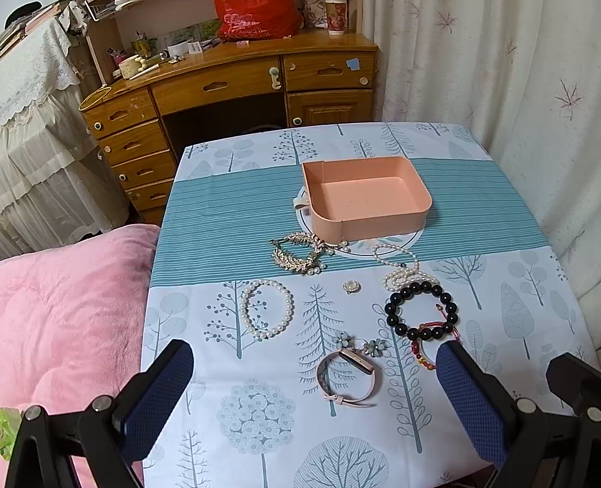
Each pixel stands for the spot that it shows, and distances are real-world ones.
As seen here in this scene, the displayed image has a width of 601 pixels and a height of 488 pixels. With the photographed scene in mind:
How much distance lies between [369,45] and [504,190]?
0.754 meters

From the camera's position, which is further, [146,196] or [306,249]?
[146,196]

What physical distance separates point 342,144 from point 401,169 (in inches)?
5.71

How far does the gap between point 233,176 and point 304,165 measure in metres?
0.148

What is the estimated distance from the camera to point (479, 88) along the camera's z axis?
0.499 meters

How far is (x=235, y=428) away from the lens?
0.876ft

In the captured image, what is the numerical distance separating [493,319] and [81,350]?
0.758m

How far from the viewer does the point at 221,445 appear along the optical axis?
0.836 feet

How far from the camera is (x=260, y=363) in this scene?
31.3cm

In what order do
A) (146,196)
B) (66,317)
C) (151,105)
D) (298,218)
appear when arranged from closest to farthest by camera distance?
(298,218) → (66,317) → (151,105) → (146,196)

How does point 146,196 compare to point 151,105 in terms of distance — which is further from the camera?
point 146,196

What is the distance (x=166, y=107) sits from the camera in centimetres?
94.1

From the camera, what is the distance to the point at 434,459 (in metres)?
0.223

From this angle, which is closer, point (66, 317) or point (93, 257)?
point (66, 317)

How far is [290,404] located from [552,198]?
0.533 metres

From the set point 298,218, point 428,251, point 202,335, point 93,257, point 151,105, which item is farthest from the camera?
point 151,105

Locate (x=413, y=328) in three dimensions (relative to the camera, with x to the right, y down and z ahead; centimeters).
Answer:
(13.0, 9.7, 30.4)

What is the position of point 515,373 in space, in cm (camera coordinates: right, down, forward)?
(27.6, 16.2, 26.4)

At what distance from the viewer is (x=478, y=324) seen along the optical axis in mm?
313

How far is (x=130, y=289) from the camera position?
0.561 meters

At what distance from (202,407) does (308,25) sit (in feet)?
4.780

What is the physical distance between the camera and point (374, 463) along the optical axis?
23.2cm

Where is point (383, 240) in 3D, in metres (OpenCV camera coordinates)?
(0.119, -0.005, 0.403)
